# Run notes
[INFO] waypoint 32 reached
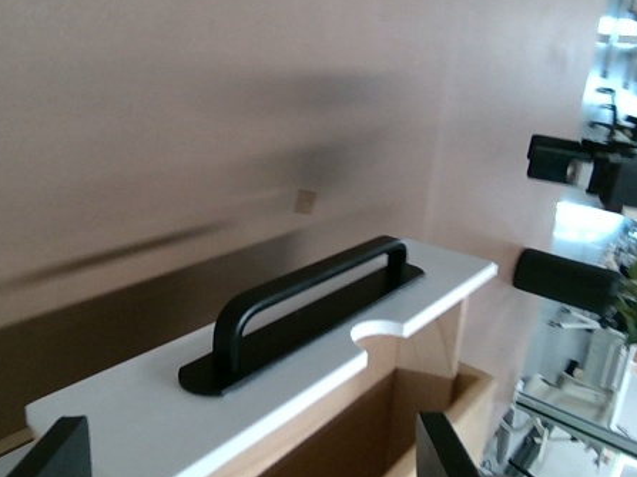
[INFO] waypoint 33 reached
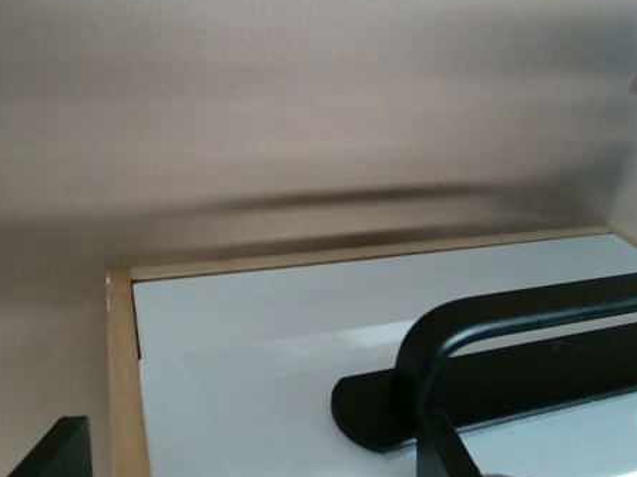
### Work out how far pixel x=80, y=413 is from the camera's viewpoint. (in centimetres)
32.7

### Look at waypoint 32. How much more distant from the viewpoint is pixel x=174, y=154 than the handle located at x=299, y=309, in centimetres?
6.4

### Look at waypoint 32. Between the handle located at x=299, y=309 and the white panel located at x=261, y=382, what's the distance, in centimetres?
7.4

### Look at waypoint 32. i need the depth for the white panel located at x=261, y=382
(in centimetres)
26.6

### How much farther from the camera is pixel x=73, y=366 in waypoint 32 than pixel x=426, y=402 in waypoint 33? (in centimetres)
18.2

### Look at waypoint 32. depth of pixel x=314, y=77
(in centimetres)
50.2

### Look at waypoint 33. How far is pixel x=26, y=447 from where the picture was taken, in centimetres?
32.5

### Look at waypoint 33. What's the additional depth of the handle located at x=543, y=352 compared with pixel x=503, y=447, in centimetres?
3.4

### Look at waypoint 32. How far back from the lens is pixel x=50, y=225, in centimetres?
33.5

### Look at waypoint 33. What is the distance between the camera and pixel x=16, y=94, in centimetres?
23.1

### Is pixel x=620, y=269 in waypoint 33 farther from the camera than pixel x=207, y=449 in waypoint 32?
yes

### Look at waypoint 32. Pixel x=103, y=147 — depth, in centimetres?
34.9

